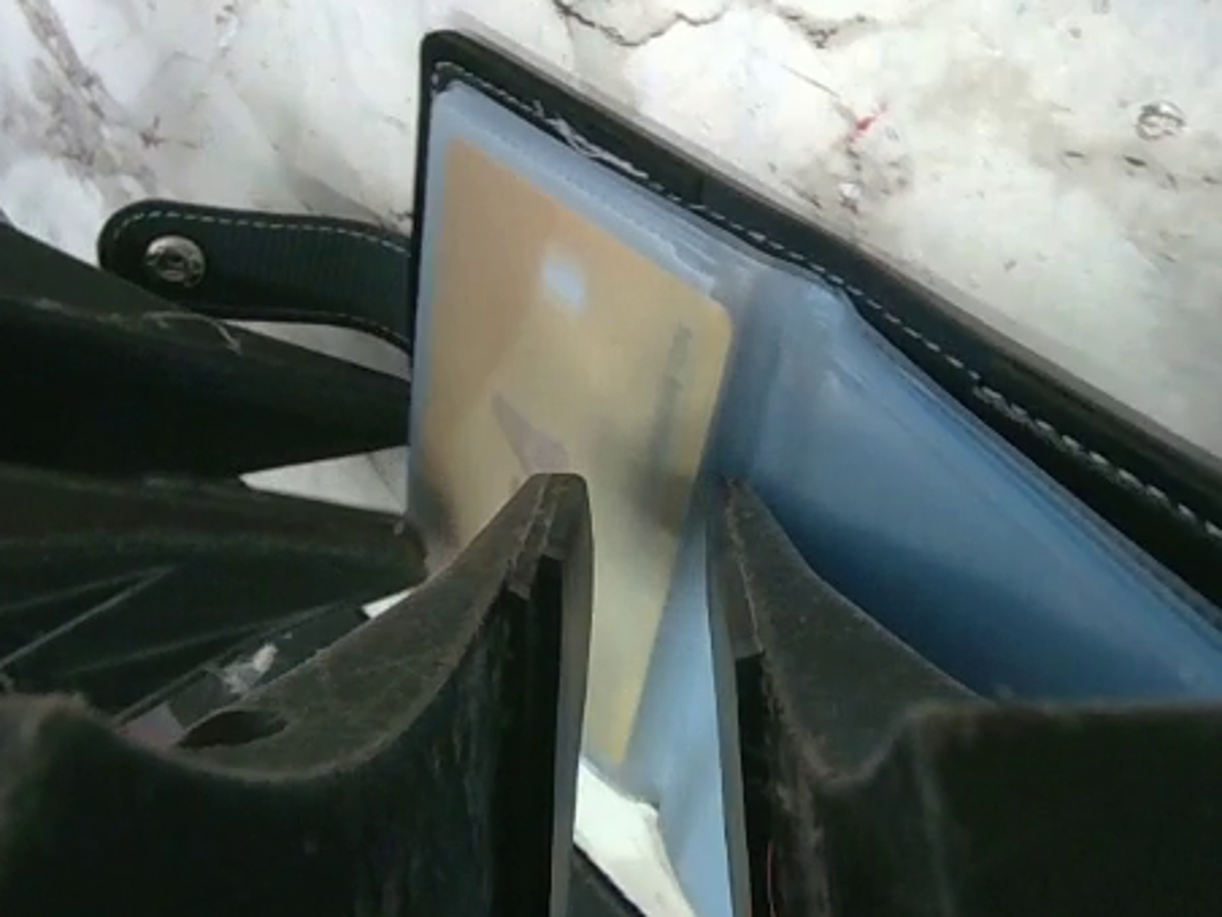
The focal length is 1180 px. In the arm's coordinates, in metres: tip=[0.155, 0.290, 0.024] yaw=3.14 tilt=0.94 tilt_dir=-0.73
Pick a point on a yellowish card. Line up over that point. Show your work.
Yellowish card: pixel (574, 353)
Where the gripper would land: (671, 492)
Error right in the picture ~ -0.018 m
Error up in the picture ~ 0.015 m
Picture right, in the arm's axes = (cos(yaw), sin(yaw)) = (cos(3.14), sin(3.14)) = (-1.000, 0.002)
Picture up, in the arm's axes = (-sin(yaw), cos(yaw)) = (-0.002, -1.000)
Move = error right * picture right + error up * picture up = -0.018 * (-1.000, 0.002) + 0.015 * (-0.002, -1.000) = (0.018, -0.015) m
Target = tip + move = (0.155, 0.290) + (0.018, -0.015) = (0.173, 0.275) m
Distance to move = sqrt(0.018**2 + (-0.015)**2) = 0.023 m
Already lined up (within 0.02 m)? 0.023 >= 0.02, so no
